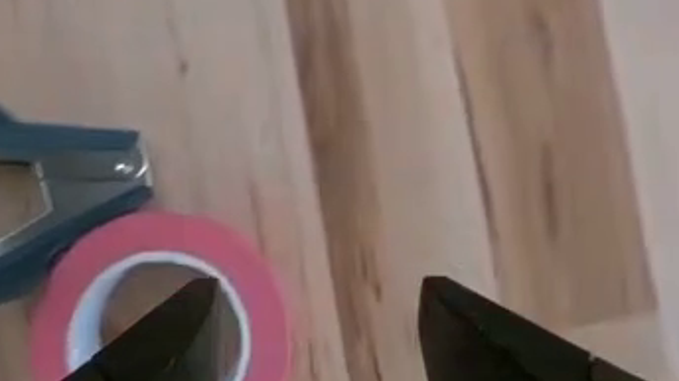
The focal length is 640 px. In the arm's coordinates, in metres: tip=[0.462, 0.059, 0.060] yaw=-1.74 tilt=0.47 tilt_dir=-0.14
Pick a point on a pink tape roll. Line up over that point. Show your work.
Pink tape roll: at (269, 324)
Going straight down, the gripper lands at: (314, 287)
Error right in the picture ≈ -0.012 m
Error up in the picture ≈ -0.008 m
Picture right, in the arm's axes = (cos(yaw), sin(yaw)) = (cos(-1.74), sin(-1.74)) = (-0.168, -0.986)
Picture up, in the arm's axes = (-sin(yaw), cos(yaw)) = (0.986, -0.168)
Move = error right · picture right + error up · picture up = -0.012 · (-0.168, -0.986) + (-0.008) · (0.986, -0.168) = (-0.006, 0.013) m
Target = tip + move = (0.462, 0.059) + (-0.006, 0.013) = (0.456, 0.072) m
Distance to move = √((-0.006)² + 0.013²) = 0.014 m
Lined up before the move (within 0.02 m)? 0.014 < 0.02, so yes
